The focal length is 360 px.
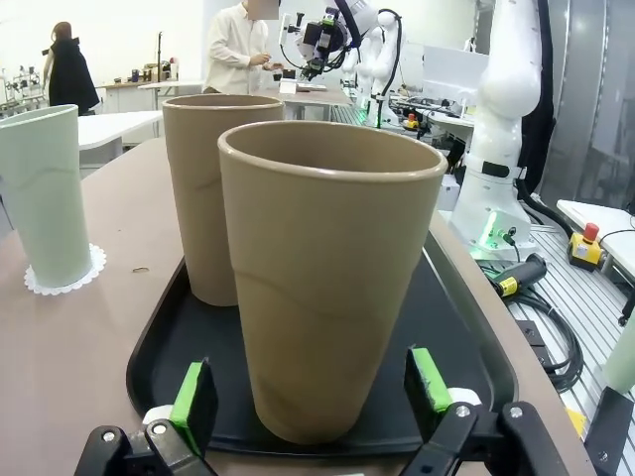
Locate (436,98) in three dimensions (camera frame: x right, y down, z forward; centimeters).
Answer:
(77.4, -91.0, 201.9)

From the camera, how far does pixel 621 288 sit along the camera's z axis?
60.1 centimetres

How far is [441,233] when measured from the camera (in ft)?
1.422

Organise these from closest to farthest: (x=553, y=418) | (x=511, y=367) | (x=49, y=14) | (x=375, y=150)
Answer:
(x=375, y=150) < (x=553, y=418) < (x=511, y=367) < (x=49, y=14)

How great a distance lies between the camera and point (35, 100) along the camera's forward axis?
3754mm

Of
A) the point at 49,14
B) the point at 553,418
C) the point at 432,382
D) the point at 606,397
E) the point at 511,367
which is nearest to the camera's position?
the point at 432,382

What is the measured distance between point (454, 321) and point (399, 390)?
9.6cm

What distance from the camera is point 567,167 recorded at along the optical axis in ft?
8.714

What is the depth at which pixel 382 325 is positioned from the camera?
0.429ft

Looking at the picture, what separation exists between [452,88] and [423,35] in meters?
2.560

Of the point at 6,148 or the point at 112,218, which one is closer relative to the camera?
the point at 6,148

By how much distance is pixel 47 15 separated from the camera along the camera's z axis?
322.4cm

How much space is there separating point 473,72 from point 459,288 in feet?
6.635

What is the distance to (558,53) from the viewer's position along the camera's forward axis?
252.5cm

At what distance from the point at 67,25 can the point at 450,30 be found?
4.524 m

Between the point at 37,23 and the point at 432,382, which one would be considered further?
the point at 37,23

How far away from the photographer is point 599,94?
2.144 m

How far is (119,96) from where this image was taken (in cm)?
363.3

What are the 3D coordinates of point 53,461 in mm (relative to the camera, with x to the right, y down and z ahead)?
(-146, 123, 139)

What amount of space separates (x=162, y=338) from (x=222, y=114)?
0.515 feet

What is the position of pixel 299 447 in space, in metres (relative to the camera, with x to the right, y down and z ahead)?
(-0.006, 0.108, 0.172)

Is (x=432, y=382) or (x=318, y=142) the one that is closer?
(x=432, y=382)

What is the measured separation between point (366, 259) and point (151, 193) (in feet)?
1.586
